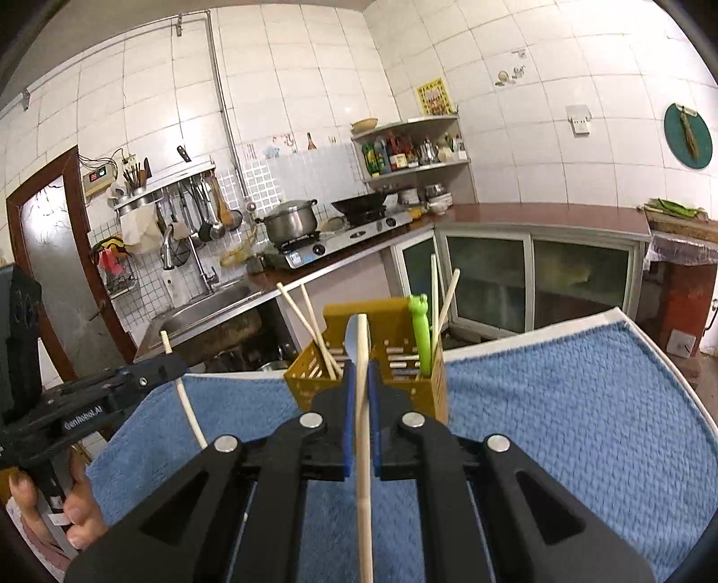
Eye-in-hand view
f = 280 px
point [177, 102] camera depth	1.0 meters.
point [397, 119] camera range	1.9 meters.
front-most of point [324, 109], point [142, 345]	Point [142, 345].
